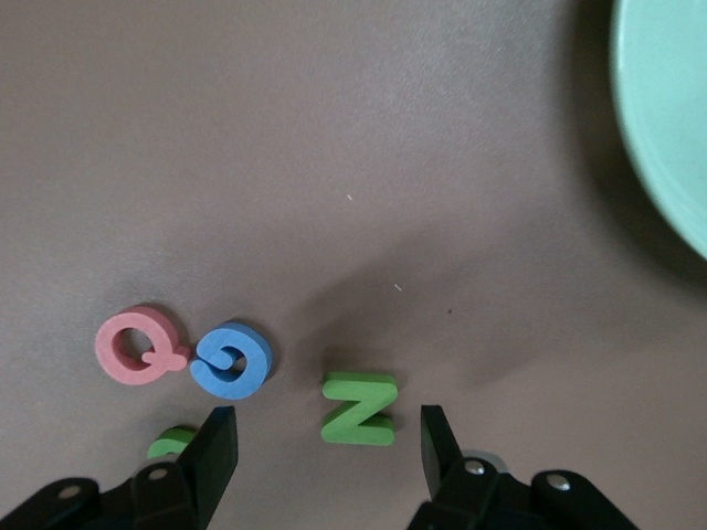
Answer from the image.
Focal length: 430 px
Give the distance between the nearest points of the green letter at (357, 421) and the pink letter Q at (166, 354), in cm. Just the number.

5.7

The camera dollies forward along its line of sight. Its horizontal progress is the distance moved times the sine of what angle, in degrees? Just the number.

11

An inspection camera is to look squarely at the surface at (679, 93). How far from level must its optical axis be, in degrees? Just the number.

82

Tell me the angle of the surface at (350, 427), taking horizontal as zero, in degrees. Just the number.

3

